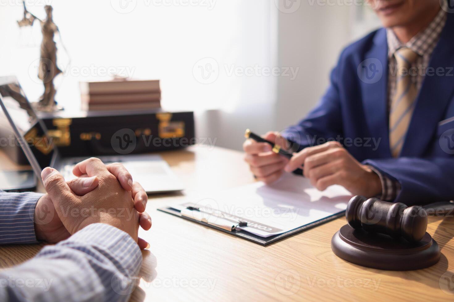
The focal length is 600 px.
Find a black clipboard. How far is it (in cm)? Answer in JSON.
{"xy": [253, 236], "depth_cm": 70.5}
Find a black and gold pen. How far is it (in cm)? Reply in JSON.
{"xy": [273, 146], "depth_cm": 92.8}
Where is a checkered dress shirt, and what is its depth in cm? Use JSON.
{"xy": [418, 70], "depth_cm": 100.4}
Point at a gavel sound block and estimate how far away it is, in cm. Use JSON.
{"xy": [385, 236], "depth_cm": 66.8}
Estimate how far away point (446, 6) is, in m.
1.000
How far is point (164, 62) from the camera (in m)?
1.465
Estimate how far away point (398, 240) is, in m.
0.658
